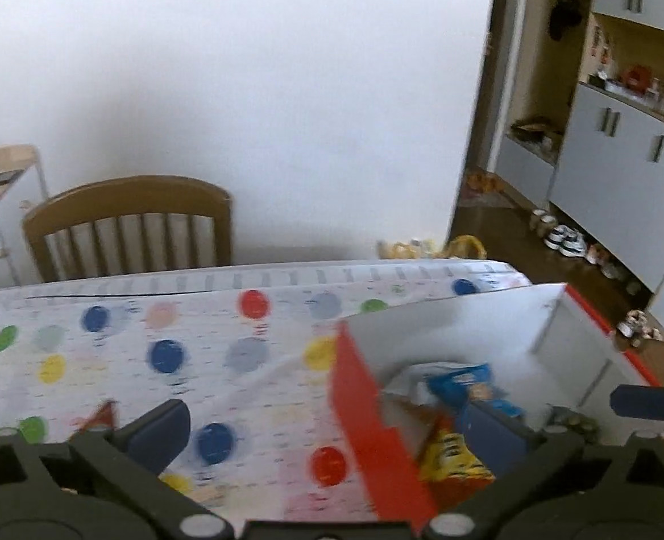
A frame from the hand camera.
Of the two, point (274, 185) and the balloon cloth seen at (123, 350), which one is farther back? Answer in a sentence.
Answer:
Checking point (274, 185) against the balloon cloth seen at (123, 350), the farther from the camera turns out to be point (274, 185).
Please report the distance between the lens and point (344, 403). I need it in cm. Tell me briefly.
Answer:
In camera coordinates, point (344, 403) has a depth of 35.3cm.
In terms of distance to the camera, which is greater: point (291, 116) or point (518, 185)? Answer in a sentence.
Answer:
Checking point (291, 116) against point (518, 185), the farther from the camera turns out to be point (518, 185).
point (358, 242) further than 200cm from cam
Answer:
no
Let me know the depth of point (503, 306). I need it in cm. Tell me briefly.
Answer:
Measured from the camera, point (503, 306) is 40.8cm away.
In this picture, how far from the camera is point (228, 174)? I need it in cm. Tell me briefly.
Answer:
In this image, the depth of point (228, 174) is roughly 111.6cm.
